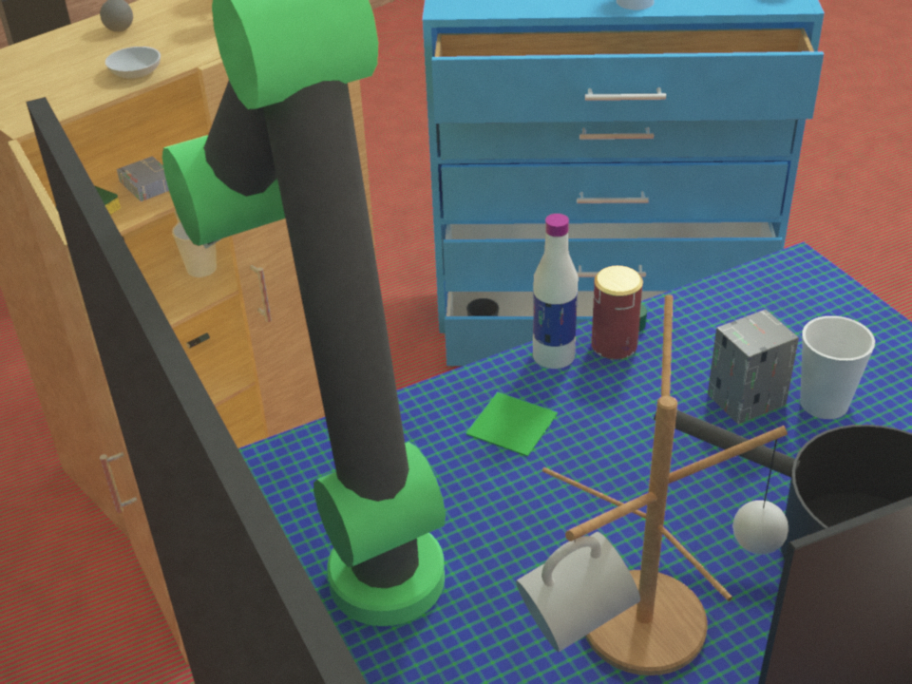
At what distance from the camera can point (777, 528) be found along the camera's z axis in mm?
1245

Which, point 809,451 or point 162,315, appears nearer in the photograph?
point 162,315

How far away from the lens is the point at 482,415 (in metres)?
1.616

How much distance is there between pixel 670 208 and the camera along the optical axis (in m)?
2.657

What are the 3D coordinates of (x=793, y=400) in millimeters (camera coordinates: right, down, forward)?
(458, 79, 1623)

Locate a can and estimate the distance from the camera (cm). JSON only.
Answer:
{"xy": [616, 313], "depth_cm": 164.2}

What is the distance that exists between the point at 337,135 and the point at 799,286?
98.7cm

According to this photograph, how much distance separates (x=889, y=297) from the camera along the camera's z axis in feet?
9.755

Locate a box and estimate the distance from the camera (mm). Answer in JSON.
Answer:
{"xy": [751, 366], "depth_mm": 1529}

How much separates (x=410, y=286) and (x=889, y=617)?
84.69 inches

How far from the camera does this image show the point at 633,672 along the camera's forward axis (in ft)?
4.237

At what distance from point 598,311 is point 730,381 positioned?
20.8cm

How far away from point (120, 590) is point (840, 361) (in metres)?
1.484

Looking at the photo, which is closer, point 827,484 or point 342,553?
point 342,553

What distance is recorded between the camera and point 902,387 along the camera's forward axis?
5.370 feet

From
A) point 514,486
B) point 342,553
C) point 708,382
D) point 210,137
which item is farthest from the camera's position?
point 708,382

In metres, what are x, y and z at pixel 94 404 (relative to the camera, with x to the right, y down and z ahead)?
(-0.618, 0.106, 2.046)

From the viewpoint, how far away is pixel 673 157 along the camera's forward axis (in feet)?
8.491

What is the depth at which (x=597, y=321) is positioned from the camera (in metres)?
1.672
